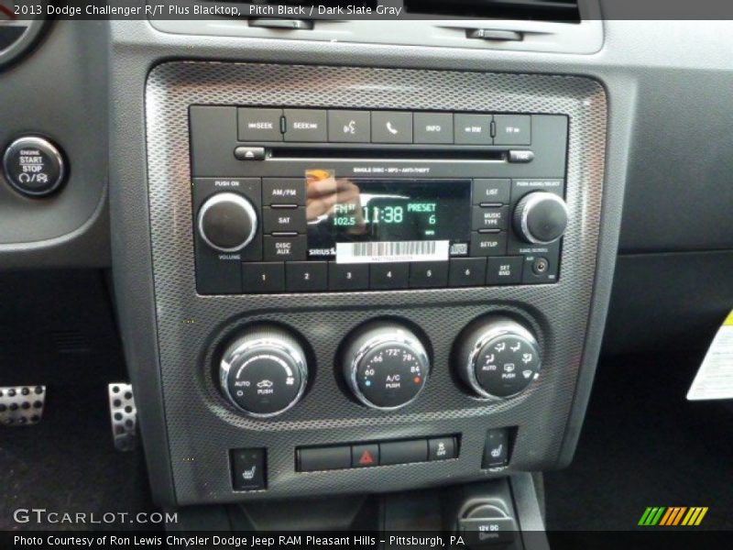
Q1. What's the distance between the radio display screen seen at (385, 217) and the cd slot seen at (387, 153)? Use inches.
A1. 1.3

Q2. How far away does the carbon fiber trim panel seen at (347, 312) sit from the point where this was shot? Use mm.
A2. 539

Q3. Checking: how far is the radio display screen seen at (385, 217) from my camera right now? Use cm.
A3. 52.7

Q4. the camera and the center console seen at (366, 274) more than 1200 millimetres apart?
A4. no

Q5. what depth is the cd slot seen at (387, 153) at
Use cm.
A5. 52.2

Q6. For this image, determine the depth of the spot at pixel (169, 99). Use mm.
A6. 498

